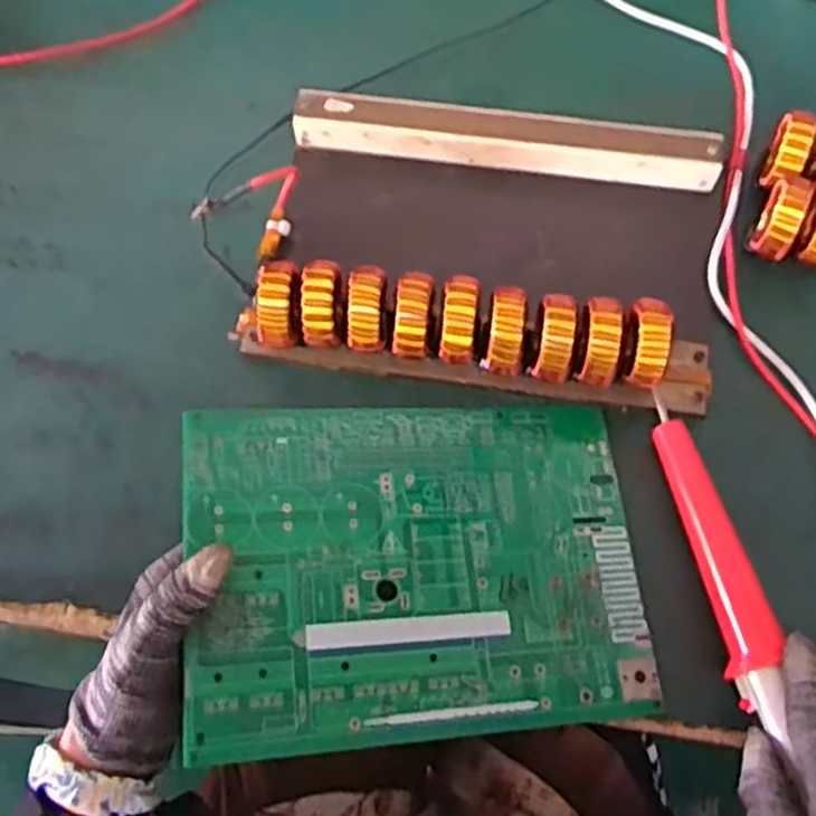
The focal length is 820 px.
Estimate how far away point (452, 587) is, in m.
0.452
